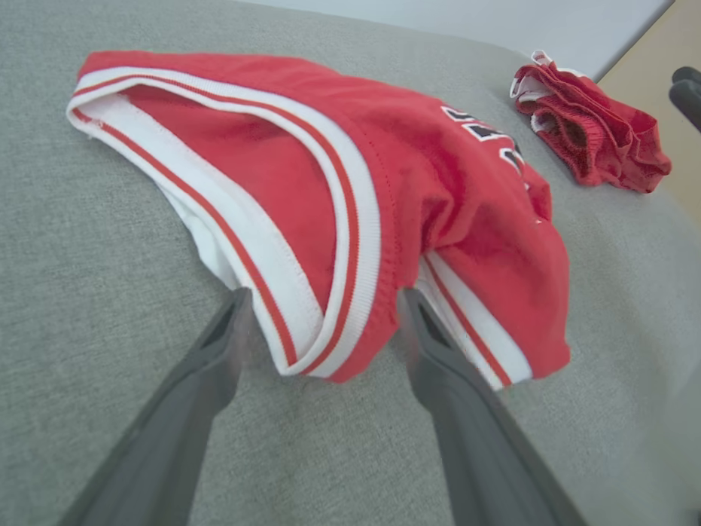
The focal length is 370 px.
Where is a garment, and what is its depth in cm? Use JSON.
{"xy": [601, 134], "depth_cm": 30.6}
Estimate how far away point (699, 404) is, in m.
0.69
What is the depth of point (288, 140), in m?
0.14
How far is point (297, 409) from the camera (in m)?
0.14
